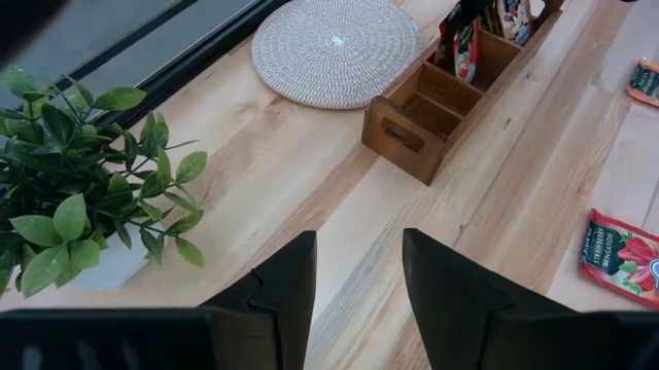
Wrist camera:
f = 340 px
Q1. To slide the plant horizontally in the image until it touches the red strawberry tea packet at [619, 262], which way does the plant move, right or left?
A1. Right

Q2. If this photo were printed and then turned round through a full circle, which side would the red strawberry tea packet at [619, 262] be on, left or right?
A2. Right

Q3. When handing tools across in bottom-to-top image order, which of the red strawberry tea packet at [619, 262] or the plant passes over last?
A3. The plant

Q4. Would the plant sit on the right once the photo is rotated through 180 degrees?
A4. Yes

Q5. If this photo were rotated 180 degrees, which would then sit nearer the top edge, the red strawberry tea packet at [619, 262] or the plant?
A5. The red strawberry tea packet

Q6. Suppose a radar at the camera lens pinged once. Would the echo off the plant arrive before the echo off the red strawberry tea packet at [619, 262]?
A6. Yes

